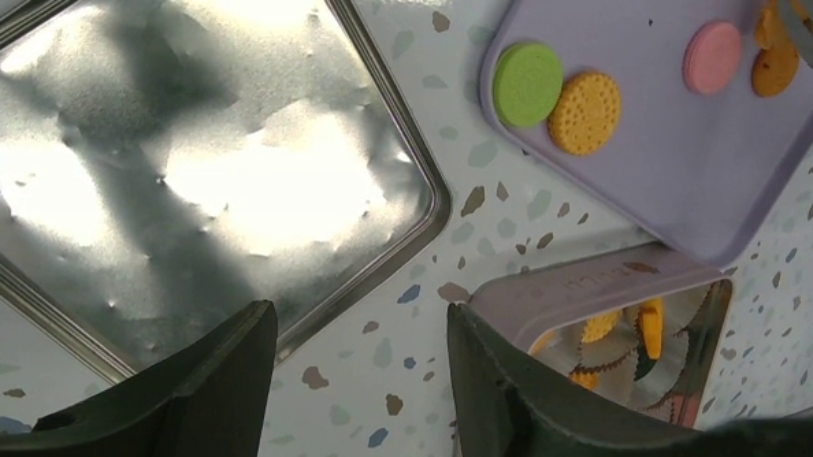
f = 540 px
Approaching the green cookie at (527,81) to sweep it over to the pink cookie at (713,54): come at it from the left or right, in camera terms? left
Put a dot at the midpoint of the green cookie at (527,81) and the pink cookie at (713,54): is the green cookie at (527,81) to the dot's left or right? left
